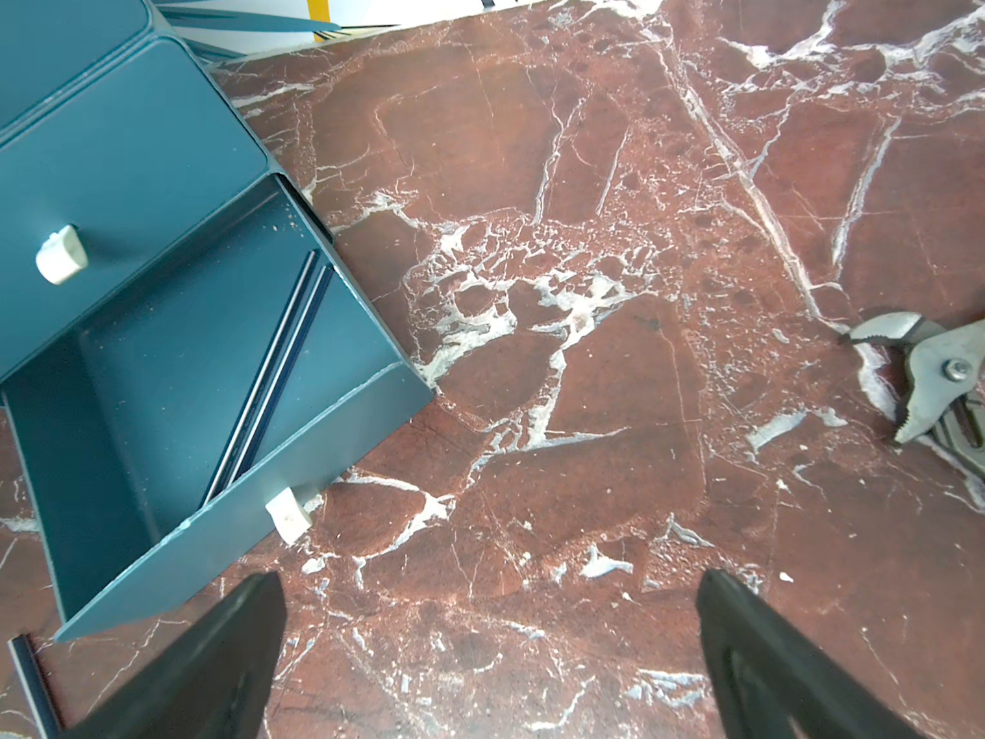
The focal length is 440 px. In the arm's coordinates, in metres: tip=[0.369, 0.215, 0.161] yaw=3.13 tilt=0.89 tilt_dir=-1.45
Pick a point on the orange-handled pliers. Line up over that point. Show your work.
Orange-handled pliers: at (954, 394)
Going straight down, the gripper lands at: (532, 571)
Error right in the image ≈ 0.208 m
Error up in the image ≈ 0.076 m
Image right, in the arm's axes = (cos(yaw), sin(yaw)) = (cos(3.13), sin(3.13)) = (-1.000, 0.012)
Image up, in the arm's axes = (-sin(yaw), cos(yaw)) = (-0.012, -1.000)
Move = error right × image right + error up × image up = 0.208 × (-1.000, 0.012) + 0.076 × (-0.012, -1.000) = (-0.209, -0.074) m
Target = tip + move = (0.369, 0.215) + (-0.209, -0.074) = (0.160, 0.141) m
Distance to move = √((-0.209)² + (-0.074)²) = 0.222 m
Lined up before the move (within 0.02 m)? 0.222 ≥ 0.02, so no
